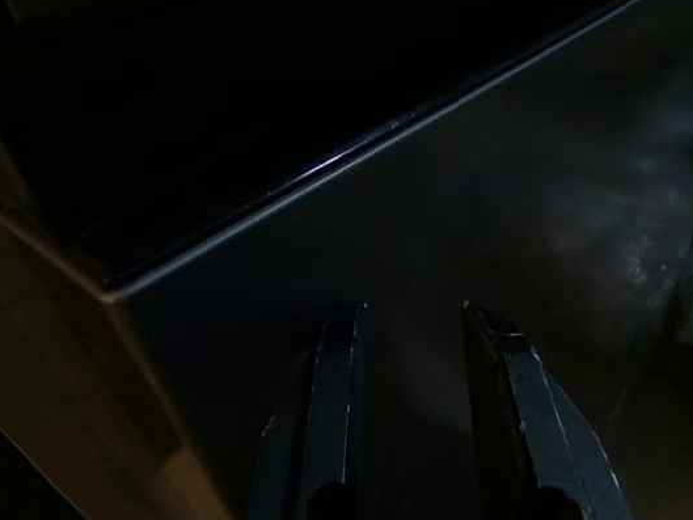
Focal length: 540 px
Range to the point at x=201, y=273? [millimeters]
97 millimetres
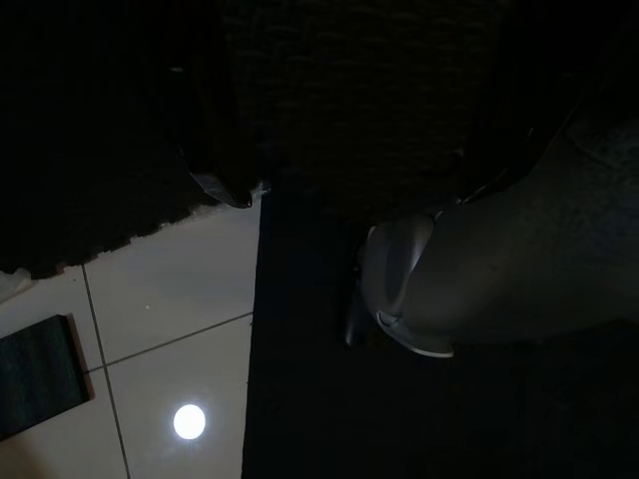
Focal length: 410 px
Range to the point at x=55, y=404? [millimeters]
557 millimetres
